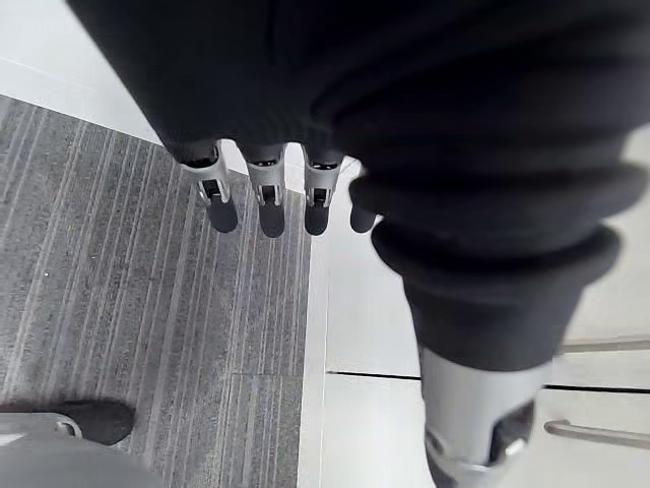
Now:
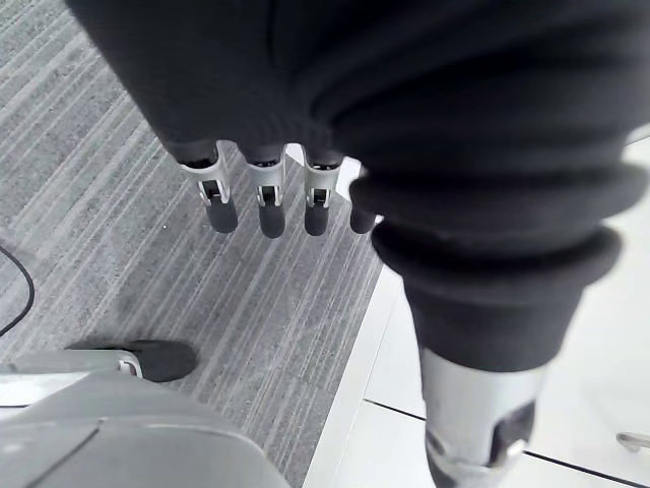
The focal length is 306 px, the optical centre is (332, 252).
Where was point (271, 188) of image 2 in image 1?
on the gripper
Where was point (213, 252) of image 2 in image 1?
[115, 284]
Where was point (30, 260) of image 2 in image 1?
out of view
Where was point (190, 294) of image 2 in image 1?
[105, 336]
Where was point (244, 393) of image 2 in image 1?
[205, 411]
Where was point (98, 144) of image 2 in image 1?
out of view
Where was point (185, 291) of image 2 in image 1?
[97, 335]
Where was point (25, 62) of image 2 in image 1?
out of view
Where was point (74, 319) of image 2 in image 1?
out of view
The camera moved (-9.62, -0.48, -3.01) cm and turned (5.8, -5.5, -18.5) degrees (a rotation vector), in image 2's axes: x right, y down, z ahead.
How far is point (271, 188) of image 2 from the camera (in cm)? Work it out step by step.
Same point in image 1: it moves with the camera, so can't triangulate
Depth ≈ 17.3 cm
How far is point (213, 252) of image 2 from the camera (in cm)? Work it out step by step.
Same point in image 1: (115, 284)
Lens distortion: small
Without the rotation = (115, 284) rotated by (-5.8, 5.5, 18.5) degrees = (152, 250)
Disparity in x = 152 - 213 = -61 px
Pixels from centre = 152 - 332 = -180 px
Depth = (focal length * move right - pixels from centre * move ahead) / disparity = (306 * (-9.62) - (-180) * (-3.01)) / (-61) = (-2943.72 - 541.8) / (-61) = -3485.52 / (-61) = 57.1 cm
